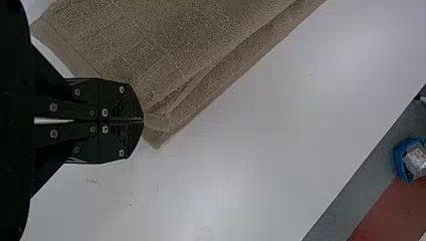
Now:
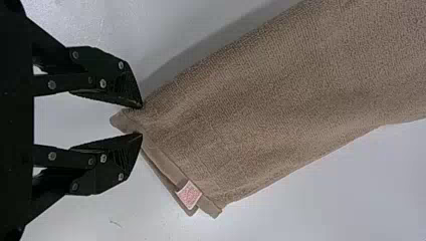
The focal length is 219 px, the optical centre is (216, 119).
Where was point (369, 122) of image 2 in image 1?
[301, 11]
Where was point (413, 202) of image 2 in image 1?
[365, 90]
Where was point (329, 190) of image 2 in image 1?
[295, 92]
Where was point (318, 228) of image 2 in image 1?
[301, 138]
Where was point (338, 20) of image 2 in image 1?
out of view
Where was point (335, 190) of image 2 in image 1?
[300, 91]
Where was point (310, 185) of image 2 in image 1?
[277, 90]
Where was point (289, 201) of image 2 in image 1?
[265, 112]
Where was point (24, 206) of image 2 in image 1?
on the gripper
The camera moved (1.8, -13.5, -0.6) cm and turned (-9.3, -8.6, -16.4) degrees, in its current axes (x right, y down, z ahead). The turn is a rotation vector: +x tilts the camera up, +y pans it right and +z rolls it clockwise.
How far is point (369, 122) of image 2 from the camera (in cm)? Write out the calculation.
In image 1: (301, 11)
Lens distortion: small
Without the rotation = (301, 11) rotated by (9.3, 8.6, 16.4) degrees = (391, -9)
Shift in y = -9 - 122 = -131 px
Pixels from centre = -9 - 119 = -128 px
Depth = (focal length * move down - pixels from centre * move ahead) / shift = (219 * (-13.5) - (-128) * (-0.6)) / (-131) = (-2956.5 - 76.8) / (-131) = -3033.3 / (-131) = 23.2 cm
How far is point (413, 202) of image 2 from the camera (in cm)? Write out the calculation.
In image 1: (365, 90)
Lens distortion: small
Without the rotation = (365, 90) rotated by (9.3, 8.6, 16.4) degrees = (431, 103)
Shift in y = 103 - 202 = -99 px
Pixels from centre = 103 - 119 = -16 px
Depth = (focal length * move down - pixels from centre * move ahead) / shift = (219 * (-13.5) - (-16) * (-0.6)) / (-99) = (-2956.5 - 9.6) / (-99) = -2966.1 / (-99) = 30.0 cm
